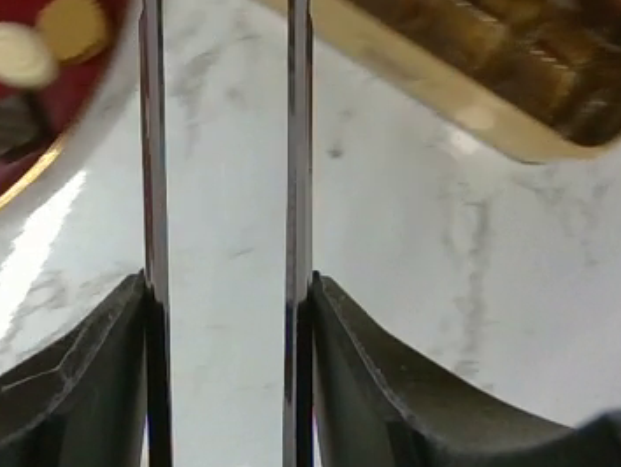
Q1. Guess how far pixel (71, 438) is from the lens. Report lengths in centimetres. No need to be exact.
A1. That's 7 centimeters.

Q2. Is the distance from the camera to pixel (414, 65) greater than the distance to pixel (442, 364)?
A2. No.

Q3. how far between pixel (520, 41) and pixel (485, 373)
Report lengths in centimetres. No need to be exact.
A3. About 15 centimeters apart.

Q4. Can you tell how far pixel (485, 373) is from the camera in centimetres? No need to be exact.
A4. Its depth is about 33 centimeters.

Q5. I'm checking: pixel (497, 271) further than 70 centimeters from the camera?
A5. No.

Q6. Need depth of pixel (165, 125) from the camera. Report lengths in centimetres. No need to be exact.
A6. Around 31 centimeters.

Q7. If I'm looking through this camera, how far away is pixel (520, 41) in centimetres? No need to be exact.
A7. That's 31 centimeters.

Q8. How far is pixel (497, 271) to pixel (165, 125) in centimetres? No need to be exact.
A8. Roughly 17 centimeters.

